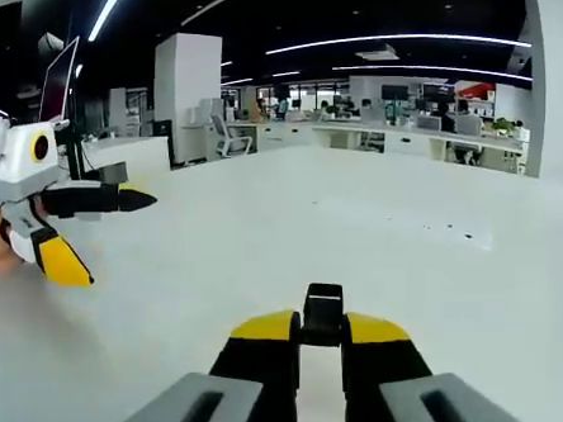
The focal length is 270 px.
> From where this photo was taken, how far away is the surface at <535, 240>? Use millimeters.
~223 mm
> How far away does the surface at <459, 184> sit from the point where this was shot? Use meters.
~0.477 m
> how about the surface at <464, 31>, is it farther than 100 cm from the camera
yes
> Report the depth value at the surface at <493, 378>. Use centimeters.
~9.5 cm
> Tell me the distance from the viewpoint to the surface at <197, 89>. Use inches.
~170.9 in
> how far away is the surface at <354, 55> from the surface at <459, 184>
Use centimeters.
~492.2 cm
